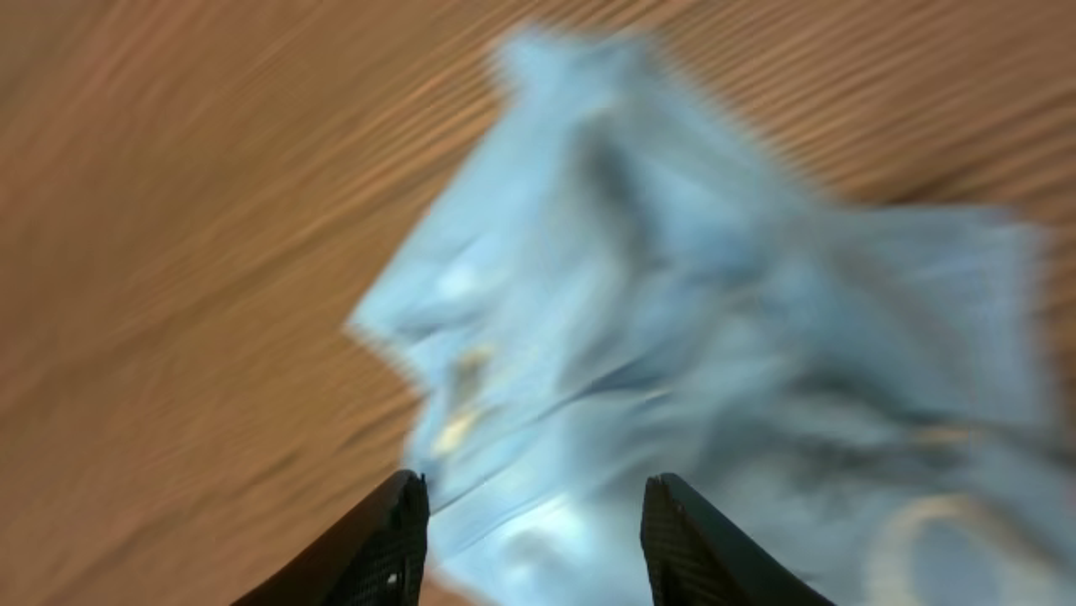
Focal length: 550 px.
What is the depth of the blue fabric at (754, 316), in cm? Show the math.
Real span ≈ 24.4 cm
Endpoints: (350, 318), (1028, 316)
Span in the image = sqrt((1028 - 350)^2 + (318 - 316)^2) = 678 px
Depth = focal length * real span / span in the image = 550 * 24.4 / 678 = 19.8 cm
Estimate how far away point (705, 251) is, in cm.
19.3
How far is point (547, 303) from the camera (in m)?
0.21
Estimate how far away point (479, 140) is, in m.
0.22
